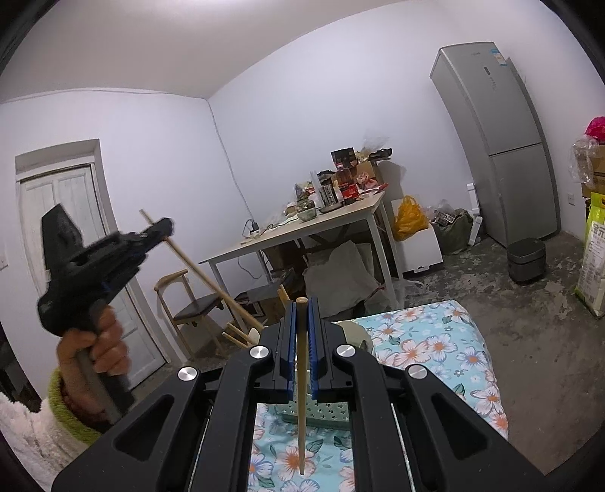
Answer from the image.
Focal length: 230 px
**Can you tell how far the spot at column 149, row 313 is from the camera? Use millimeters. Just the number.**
1535

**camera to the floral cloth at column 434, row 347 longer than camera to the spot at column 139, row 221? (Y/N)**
N

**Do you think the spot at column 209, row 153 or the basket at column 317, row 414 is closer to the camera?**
basket at column 317, row 414

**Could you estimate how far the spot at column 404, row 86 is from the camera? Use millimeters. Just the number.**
1666

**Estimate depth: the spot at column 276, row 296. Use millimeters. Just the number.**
1551

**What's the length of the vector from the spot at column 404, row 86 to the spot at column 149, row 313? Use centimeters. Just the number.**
303.9

